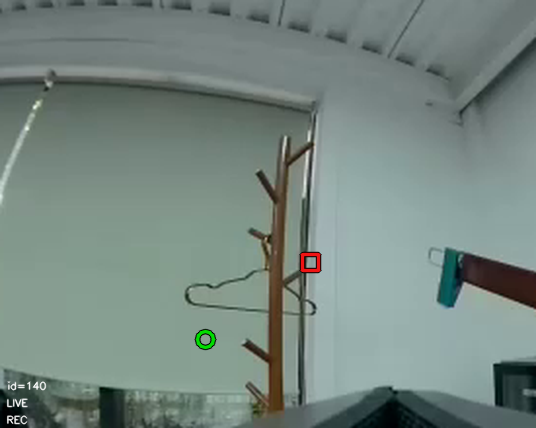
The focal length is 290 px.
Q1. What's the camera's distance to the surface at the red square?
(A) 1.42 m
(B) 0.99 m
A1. A

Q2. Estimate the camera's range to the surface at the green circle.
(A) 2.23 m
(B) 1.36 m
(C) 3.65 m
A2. B

